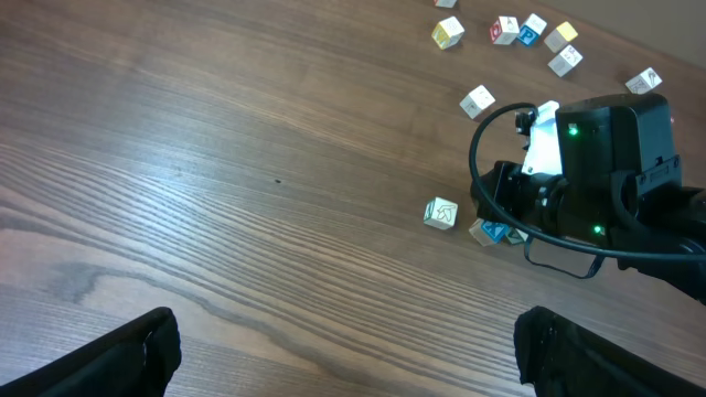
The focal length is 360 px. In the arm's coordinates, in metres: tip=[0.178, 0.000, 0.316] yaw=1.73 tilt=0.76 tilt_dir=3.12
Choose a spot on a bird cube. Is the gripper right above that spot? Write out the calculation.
Bird cube: at (442, 210)
Spot straight below the gripper: (301, 310)
Offset right in the image ~ 0.164 m
Offset up in the image ~ 0.120 m
Image right, in the arm's axes = (cos(yaw), sin(yaw)) = (cos(1.73), sin(1.73)) = (-0.159, 0.987)
Image up, in the arm's axes = (-sin(yaw), cos(yaw)) = (-0.987, -0.159)
Move = offset right * image right + offset up * image up = 0.164 * (-0.159, 0.987) + 0.120 * (-0.987, -0.159) = (-0.145, 0.143) m
Goal = tip + move = (0.178, 0.000) + (-0.145, 0.143) = (0.033, 0.143) m
Length of the move = sqrt((-0.145)**2 + 0.143**2) = 0.204 m
Lined up (within 0.02 m)? 0.204 >= 0.02, so no
